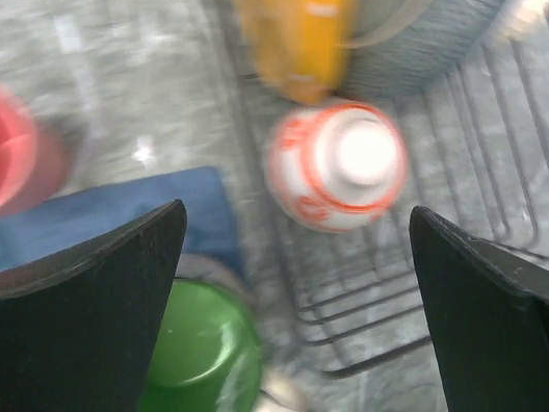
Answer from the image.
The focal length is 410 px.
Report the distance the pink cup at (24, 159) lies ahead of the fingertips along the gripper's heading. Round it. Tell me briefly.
5 centimetres.
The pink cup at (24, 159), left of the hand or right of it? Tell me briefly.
Left for the pink cup at (24, 159).
